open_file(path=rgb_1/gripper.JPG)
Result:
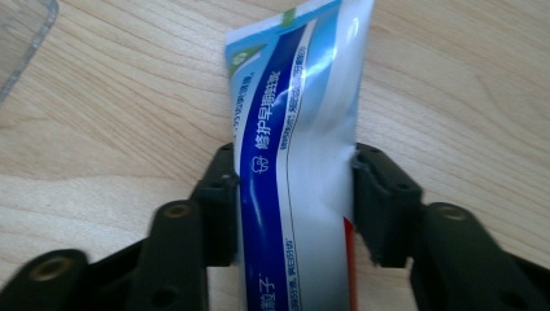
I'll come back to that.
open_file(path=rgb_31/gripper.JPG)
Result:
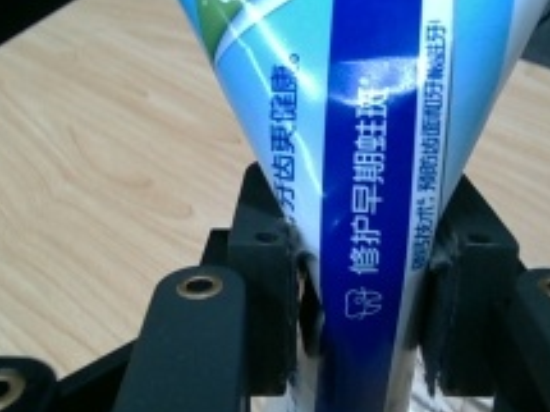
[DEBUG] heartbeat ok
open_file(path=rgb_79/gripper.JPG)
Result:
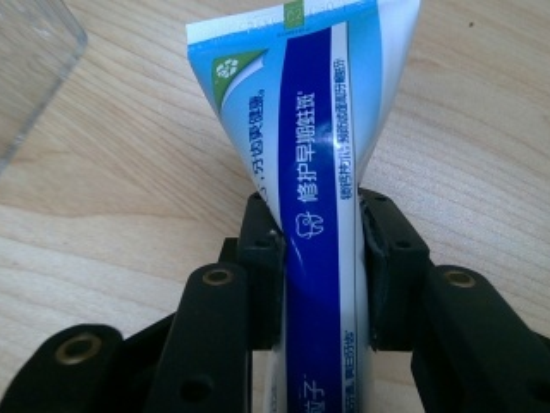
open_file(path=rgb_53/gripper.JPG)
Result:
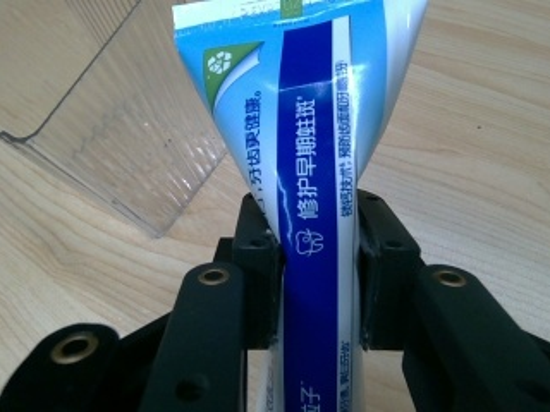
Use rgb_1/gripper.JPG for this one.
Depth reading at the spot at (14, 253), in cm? 10.5
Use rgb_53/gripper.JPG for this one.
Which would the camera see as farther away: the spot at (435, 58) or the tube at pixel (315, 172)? spot at (435, 58)
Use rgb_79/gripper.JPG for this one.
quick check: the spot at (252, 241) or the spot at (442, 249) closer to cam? spot at (252, 241)
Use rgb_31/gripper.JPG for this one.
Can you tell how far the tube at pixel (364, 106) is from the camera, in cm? 7.1
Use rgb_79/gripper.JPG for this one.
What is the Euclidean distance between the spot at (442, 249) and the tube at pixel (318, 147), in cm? 7.9
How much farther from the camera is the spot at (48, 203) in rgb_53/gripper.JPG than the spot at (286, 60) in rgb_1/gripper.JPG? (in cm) 16.8
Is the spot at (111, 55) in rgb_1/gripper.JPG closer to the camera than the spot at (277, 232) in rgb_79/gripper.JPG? no
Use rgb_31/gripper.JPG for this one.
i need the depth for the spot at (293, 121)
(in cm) 7.4
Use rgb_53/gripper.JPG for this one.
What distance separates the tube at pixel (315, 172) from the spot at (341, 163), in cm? 0.6
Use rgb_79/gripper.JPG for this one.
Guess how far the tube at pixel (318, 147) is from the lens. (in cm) 7.7
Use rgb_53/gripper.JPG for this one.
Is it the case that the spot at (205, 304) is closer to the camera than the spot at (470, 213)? yes
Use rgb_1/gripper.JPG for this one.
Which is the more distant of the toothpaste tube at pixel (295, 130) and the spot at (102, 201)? spot at (102, 201)
